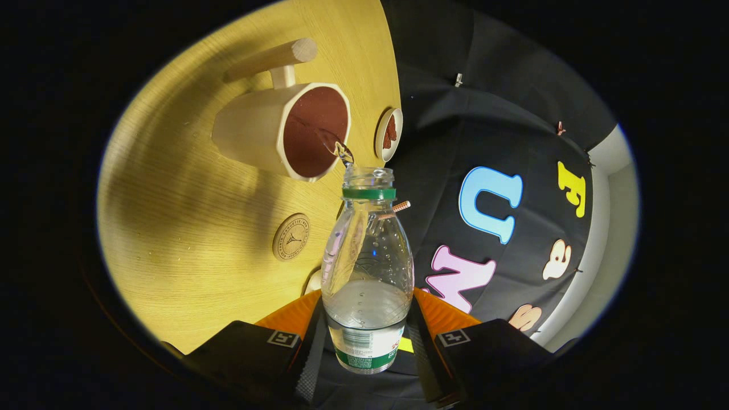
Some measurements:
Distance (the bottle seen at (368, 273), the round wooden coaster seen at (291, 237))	219 mm
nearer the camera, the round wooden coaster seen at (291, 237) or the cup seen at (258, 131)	the cup
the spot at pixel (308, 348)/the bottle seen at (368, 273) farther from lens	the bottle seen at (368, 273)
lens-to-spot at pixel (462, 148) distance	721 mm
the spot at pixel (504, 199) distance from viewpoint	647 mm
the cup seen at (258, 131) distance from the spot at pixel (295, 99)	28 mm
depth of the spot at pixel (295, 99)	72 mm
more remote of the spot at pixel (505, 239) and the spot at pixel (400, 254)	the spot at pixel (505, 239)
